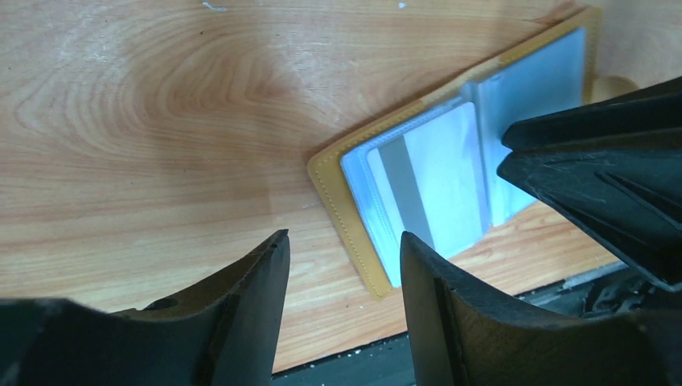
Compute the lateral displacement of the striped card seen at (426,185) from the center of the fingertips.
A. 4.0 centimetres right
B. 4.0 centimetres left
A
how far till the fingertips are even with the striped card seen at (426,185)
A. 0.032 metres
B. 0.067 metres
A
